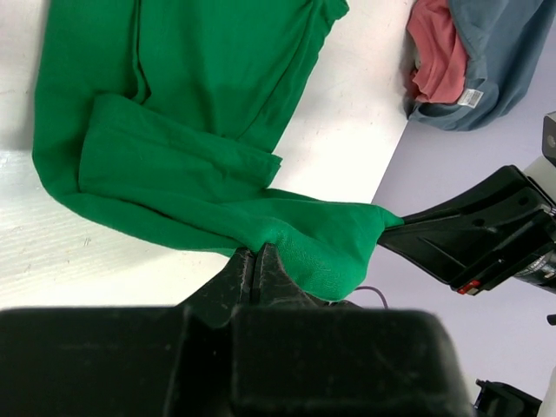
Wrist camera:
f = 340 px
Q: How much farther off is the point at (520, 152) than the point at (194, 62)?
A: That's about 41.8 centimetres.
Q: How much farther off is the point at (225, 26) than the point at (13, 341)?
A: That's about 21.2 centimetres.
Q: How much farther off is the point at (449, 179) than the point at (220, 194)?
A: That's about 43.1 centimetres.
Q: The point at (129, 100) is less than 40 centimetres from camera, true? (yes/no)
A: Yes.
